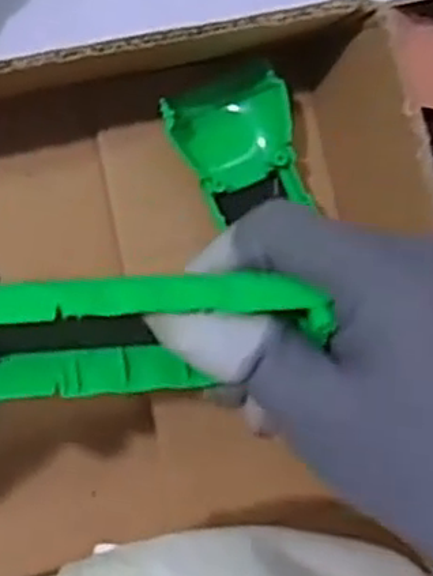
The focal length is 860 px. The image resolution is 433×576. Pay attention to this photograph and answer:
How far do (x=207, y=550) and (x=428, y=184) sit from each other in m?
0.150

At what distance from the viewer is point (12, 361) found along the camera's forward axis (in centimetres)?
25.8

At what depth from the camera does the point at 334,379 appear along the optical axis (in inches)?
9.54

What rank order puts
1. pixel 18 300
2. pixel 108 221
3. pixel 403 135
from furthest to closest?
1. pixel 108 221
2. pixel 403 135
3. pixel 18 300

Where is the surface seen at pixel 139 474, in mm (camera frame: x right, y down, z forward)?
(-33, 78, 376)

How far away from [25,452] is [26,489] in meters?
0.015

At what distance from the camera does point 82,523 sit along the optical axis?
0.376 metres

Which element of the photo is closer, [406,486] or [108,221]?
[406,486]

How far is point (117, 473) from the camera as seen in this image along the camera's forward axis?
37.6 centimetres

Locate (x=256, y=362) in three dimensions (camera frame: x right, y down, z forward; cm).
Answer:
(1.1, 2.0, 24.6)

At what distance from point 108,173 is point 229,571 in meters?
0.176

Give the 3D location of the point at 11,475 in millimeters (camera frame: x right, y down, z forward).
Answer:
(-87, 78, 369)

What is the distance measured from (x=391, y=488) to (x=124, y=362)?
8.2cm

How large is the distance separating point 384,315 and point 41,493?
0.201 m

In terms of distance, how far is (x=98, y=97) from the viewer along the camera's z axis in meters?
0.356

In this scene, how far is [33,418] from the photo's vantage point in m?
0.369

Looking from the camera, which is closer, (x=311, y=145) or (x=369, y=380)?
(x=369, y=380)

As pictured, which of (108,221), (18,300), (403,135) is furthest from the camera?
(108,221)

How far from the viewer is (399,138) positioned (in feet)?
1.052

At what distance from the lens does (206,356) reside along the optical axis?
24.7 centimetres

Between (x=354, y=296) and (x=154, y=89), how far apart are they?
0.163 m

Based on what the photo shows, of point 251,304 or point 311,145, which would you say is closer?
point 251,304

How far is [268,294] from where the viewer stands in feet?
0.794
